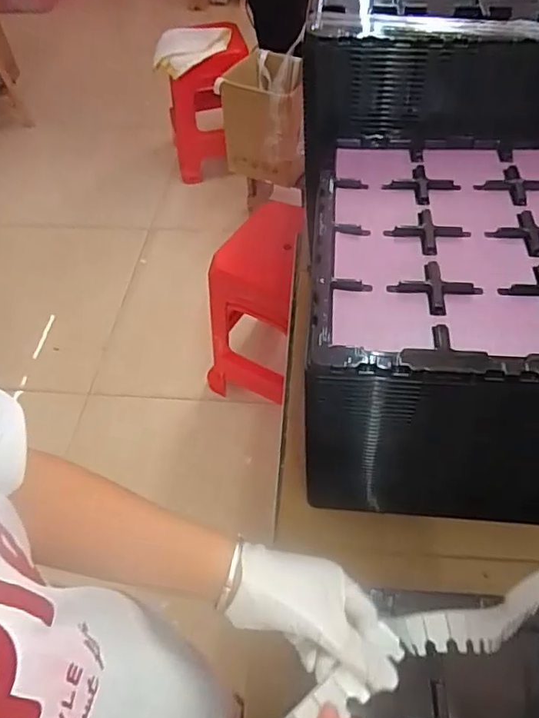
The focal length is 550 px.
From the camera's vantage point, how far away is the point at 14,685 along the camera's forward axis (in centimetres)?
24.7

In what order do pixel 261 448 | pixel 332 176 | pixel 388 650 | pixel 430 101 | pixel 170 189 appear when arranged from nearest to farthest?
pixel 388 650 → pixel 332 176 → pixel 430 101 → pixel 261 448 → pixel 170 189

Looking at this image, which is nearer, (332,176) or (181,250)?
(332,176)

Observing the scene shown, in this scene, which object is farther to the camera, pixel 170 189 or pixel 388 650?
pixel 170 189

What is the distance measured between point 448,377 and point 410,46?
16.40 inches

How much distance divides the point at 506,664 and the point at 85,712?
0.378m

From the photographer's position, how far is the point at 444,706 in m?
0.491

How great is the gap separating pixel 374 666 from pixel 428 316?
28.7 cm

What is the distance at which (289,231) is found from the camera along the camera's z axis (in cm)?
137.0

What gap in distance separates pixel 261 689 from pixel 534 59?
0.809m

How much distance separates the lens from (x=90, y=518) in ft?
1.485

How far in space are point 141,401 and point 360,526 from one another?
43.91 inches

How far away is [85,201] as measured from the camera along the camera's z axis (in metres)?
2.389

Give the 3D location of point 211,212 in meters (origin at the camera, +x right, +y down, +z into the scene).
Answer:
(-0.229, -0.588, 2.162)

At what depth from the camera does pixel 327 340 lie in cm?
49.1

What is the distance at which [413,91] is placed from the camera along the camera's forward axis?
26.61 inches

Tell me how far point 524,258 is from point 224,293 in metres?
0.870

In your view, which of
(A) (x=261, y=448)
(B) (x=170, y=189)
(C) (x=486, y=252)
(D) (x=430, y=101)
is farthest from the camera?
(B) (x=170, y=189)

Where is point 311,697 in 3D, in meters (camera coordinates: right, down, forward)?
(0.032, 0.254, 0.431)

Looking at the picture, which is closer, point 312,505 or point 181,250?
point 312,505

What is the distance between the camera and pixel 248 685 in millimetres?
695

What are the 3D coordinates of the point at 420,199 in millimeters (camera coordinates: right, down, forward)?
(169, -178, 596)

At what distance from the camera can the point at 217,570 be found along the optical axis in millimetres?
447
